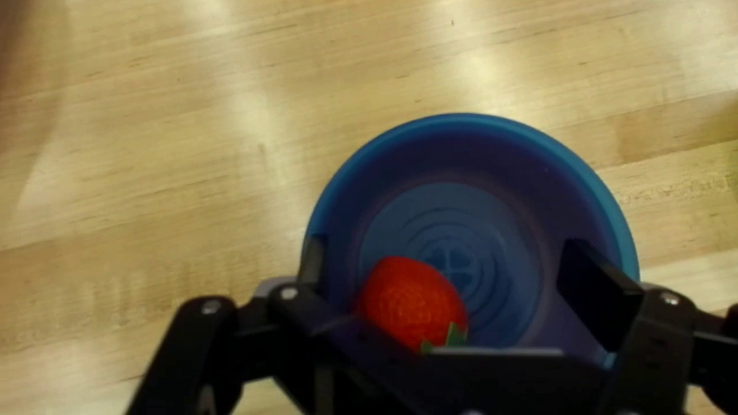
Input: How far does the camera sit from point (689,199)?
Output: About 8.4 inches.
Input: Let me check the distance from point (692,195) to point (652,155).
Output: I get 1.1 inches.
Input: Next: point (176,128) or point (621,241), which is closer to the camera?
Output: Point (621,241) is closer to the camera.
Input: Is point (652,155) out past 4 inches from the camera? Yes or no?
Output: Yes.
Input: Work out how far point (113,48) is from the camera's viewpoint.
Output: 9.2 inches.
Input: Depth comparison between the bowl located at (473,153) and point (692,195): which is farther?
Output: Point (692,195) is further.
